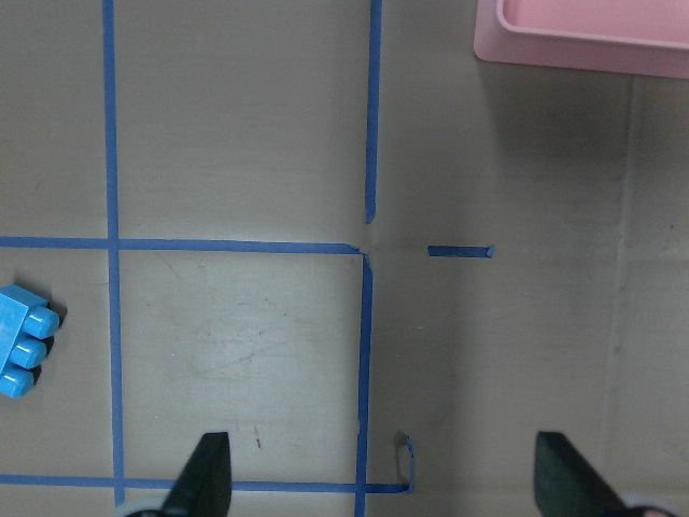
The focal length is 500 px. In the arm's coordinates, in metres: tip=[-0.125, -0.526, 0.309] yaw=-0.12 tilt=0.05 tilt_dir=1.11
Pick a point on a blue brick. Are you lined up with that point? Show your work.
Blue brick: at (23, 338)
Going straight down, the gripper lands at: (357, 298)
Gap right in the image ≈ -0.309 m
Gap up in the image ≈ -0.027 m
Image right, in the arm's axes = (cos(yaw), sin(yaw)) = (cos(-0.12), sin(-0.12)) = (0.993, -0.120)
Image up, in the arm's axes = (-sin(yaw), cos(yaw)) = (0.120, 0.993)
Move = gap right × image right + gap up × image up = -0.309 × (0.993, -0.120) + (-0.027) × (0.120, 0.993) = (-0.310, 0.010) m
Target = tip + move = (-0.125, -0.526) + (-0.310, 0.010) = (-0.435, -0.516) m
Distance to move = √((-0.310)² + 0.010²) = 0.310 m
Lined up (within 0.02 m)? 0.310 ≥ 0.02, so no
